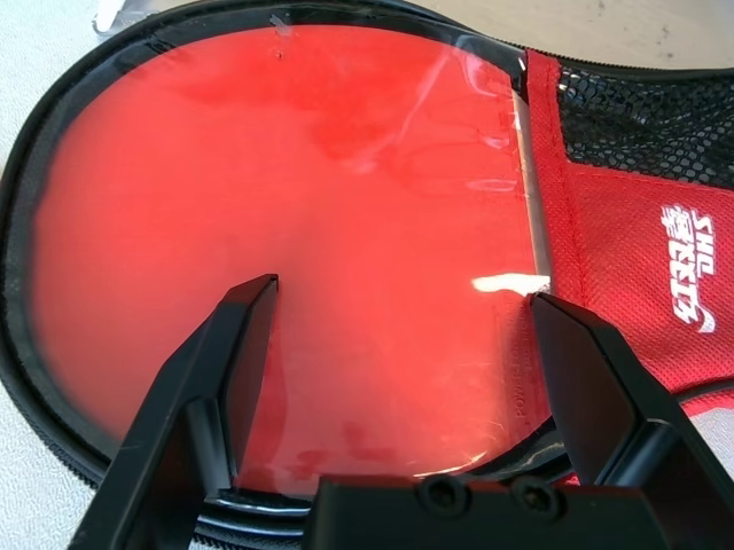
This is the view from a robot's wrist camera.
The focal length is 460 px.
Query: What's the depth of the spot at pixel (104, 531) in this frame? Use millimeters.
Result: 56 mm
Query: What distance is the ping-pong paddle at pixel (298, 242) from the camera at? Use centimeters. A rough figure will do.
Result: 15 cm
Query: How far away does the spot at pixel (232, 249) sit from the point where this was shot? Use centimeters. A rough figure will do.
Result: 15 cm
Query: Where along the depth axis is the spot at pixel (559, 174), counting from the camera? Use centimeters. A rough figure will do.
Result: 15 cm
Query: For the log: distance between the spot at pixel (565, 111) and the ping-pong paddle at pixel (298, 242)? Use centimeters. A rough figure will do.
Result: 10 cm
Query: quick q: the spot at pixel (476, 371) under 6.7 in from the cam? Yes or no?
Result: yes
